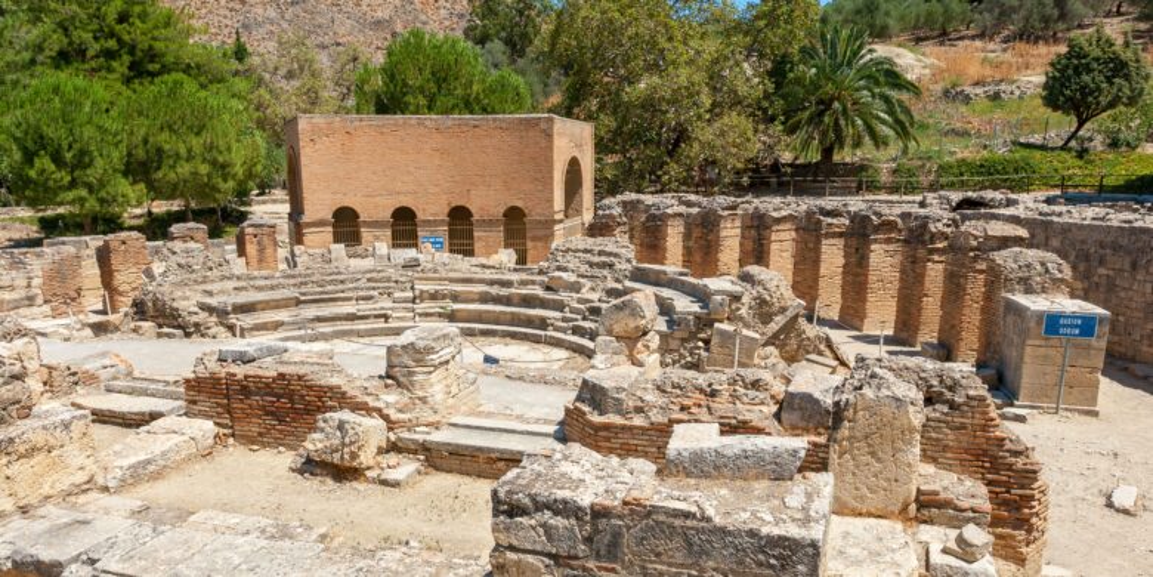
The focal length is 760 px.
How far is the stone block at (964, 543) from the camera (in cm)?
519.5
